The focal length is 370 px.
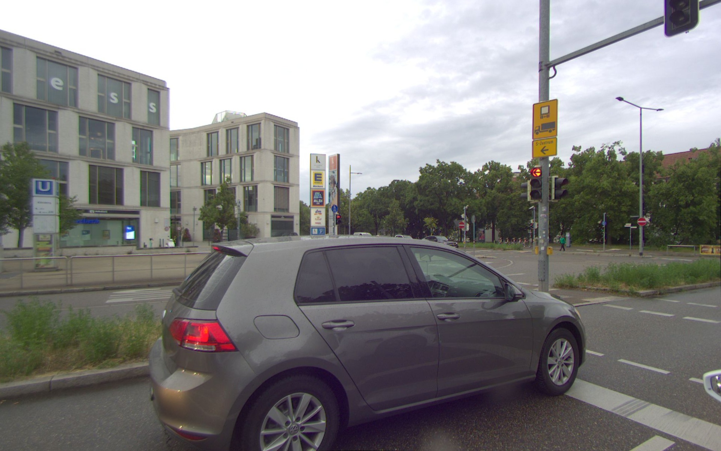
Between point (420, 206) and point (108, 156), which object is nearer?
point (108, 156)

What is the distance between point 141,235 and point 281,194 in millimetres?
18787

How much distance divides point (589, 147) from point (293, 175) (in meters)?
45.9

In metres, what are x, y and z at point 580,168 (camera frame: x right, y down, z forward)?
(29.46, -7.83, 50.18)

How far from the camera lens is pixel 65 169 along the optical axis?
31540 millimetres

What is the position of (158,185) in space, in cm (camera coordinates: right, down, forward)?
(-2080, -420, 3758)

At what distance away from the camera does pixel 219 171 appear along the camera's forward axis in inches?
2088

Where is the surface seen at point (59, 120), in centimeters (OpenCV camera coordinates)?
(-2546, -871, 3096)

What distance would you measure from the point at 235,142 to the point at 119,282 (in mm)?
42786

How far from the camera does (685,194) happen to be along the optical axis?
4051 cm

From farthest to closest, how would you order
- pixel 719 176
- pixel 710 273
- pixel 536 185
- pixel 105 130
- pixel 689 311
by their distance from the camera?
pixel 536 185
pixel 719 176
pixel 105 130
pixel 710 273
pixel 689 311

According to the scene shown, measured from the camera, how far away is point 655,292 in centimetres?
1012

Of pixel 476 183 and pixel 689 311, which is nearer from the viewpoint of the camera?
pixel 689 311

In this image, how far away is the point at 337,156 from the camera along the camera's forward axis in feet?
130

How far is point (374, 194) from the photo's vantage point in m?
73.9

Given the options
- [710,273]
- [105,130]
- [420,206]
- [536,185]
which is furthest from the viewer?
[420,206]

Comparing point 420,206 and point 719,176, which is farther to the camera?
point 420,206

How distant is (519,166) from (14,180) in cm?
6720

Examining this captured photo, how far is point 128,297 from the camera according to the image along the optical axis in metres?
9.42

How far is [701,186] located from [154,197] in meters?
60.4

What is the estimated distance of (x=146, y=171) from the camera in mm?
36914

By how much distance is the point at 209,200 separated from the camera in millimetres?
21240

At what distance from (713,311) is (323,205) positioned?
34.4m
